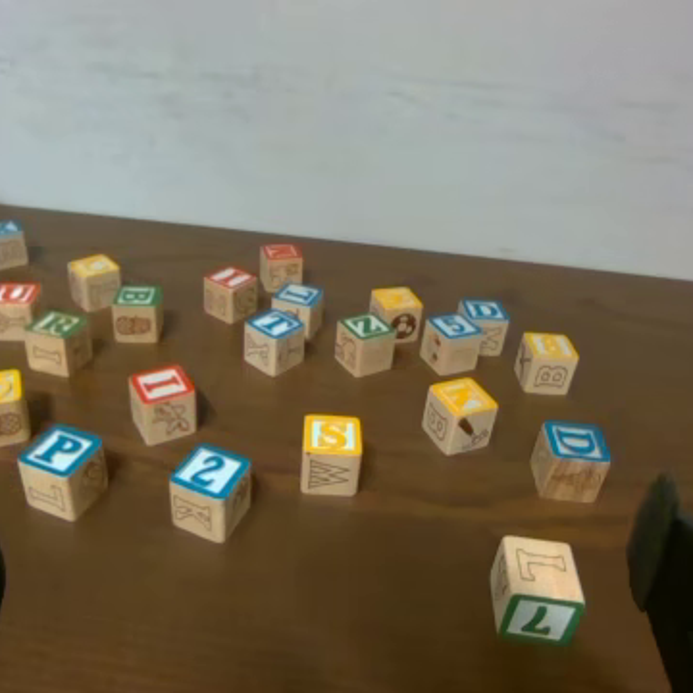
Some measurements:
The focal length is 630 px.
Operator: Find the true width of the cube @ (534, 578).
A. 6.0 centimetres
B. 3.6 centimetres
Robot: B.
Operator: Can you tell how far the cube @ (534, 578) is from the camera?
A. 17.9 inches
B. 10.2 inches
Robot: B.
